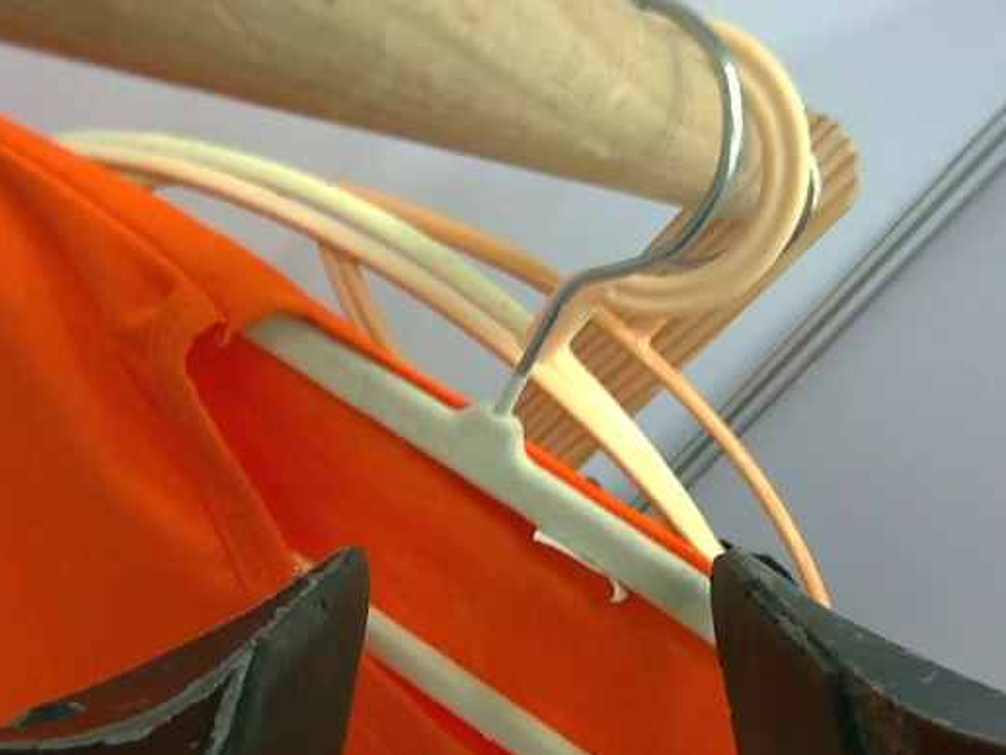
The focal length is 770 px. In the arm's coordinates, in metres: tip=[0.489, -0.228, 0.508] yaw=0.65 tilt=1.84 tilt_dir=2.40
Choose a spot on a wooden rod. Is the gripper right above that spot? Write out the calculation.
Wooden rod: pixel (576, 88)
Where the gripper would land: (397, 745)
Error right in the picture ≈ -0.041 m (as if seen from straight overhead; perspective puts the point's pixel right of the landing spot)
Error up in the picture ≈ -0.013 m (as if seen from straight overhead; perspective puts the point's pixel above the landing spot)
Picture right, in the arm's axes = (cos(yaw), sin(yaw)) = (cos(0.65), sin(0.65)) = (0.796, 0.605)
Picture up, in the arm's axes = (-sin(yaw), cos(yaw)) = (-0.605, 0.796)
Move = error right · picture right + error up · picture up = -0.041 · (0.796, 0.605) + (-0.013) · (-0.605, 0.796) = (-0.025, -0.035) m
Goal = tip + move = (0.489, -0.228) + (-0.025, -0.035) = (0.464, -0.263) m
Distance to move = √((-0.025)² + (-0.035)²) = 0.043 m
Lined up (within 0.02 m)? 0.043 ≥ 0.02, so no
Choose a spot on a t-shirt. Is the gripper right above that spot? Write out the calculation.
T-shirt: pixel (121, 473)
Where the gripper would land: (397, 745)
Error right in the picture ≈ -0.084 m
Error up in the picture ≈ 0.032 m
Picture right, in the arm's axes = (cos(yaw), sin(yaw)) = (cos(0.65), sin(0.65)) = (0.796, 0.605)
Picture up, in the arm's axes = (-sin(yaw), cos(yaw)) = (-0.605, 0.796)
Move = error right · picture right + error up · picture up = -0.084 · (0.796, 0.605) + 0.032 · (-0.605, 0.796) = (-0.086, -0.025) m
Goal = tip + move = (0.489, -0.228) + (-0.086, -0.025) = (0.403, -0.253) m
Distance to move = √((-0.086)² + (-0.025)²) = 0.090 m
Lined up (within 0.02 m)? 0.090 ≥ 0.02, so no
